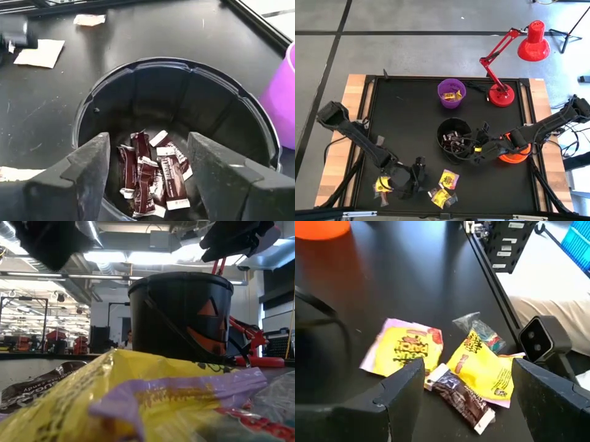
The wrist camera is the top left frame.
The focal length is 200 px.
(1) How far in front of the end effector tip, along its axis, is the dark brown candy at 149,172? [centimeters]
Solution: 11.8 cm.
